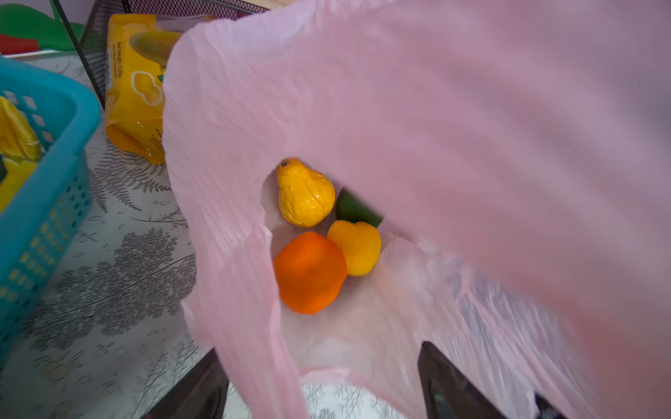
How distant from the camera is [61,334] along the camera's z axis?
19.0 centimetres

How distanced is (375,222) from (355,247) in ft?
0.134

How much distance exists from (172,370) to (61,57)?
39.2 cm

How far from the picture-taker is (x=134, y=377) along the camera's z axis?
0.633 ft

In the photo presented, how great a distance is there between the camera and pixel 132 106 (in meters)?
0.221

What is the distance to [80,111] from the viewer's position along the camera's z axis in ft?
0.544

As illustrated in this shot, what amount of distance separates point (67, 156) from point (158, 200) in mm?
113

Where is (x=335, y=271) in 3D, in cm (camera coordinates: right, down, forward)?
(0.8, 4.8, 22.5)

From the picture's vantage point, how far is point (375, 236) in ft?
0.844

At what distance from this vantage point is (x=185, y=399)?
6.5 centimetres

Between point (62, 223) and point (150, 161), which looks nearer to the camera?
point (62, 223)

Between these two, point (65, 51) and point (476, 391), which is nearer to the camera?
point (476, 391)

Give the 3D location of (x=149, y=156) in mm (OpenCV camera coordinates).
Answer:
(-198, -65, 261)

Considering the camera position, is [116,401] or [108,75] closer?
[116,401]

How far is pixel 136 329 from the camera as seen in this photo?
0.207 meters

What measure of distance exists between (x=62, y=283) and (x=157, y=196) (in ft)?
0.342

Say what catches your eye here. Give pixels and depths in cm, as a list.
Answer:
- blue basket (55,95): 17.0 cm
- pear (304,194): 24.0 cm

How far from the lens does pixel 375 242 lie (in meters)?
0.257
